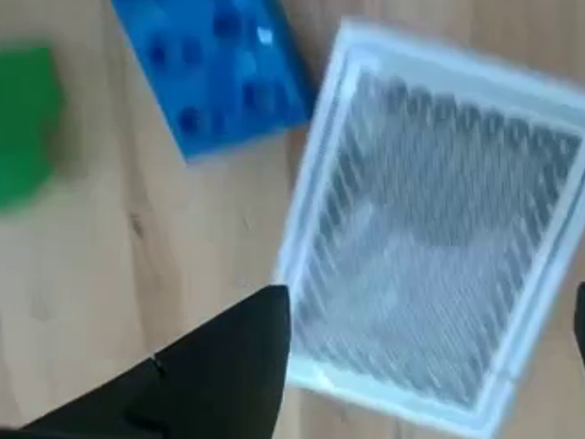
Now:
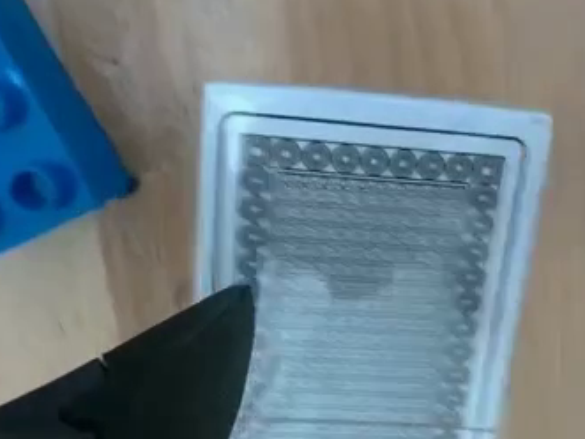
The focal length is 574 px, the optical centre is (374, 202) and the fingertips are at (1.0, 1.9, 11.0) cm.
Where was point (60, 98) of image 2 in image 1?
[280, 25]
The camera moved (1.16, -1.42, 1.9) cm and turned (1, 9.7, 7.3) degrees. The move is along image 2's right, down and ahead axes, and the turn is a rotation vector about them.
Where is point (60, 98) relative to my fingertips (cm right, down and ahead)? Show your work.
Match in image 1: (280, 25)
Lens distortion: small
Without the rotation = (280, 25) rotated by (-1, -9.7, -7.3) degrees = (155, 48)
Disparity in x = 155 - 60 = 95 px
Pixels from centre = 155 - 374 = -219 px
Depth = (focal length * move right - pixels from centre * move ahead) / disparity = (574 * 1.16 - (-219) * 1.9) / 95 = (665.84 - (-416.1)) / 95 = 1081.94 / 95 = 11.4 cm
Right of the camera = (x - centre x) * depth / focal length = (60 - 374) * 11.4 / 574 = -6.2 cm
Down from the camera = (y - centre y) * depth / focal length = (98 - 202) * 11.4 / 574 = -2.1 cm
From the fingertips = (right, down, depth) - fingertips = (-6.2, -2.1, 11.4) - (1.0, 1.9, 11.0) = (-7.2, -4.0, 0.4) cm
Between the fingers? no
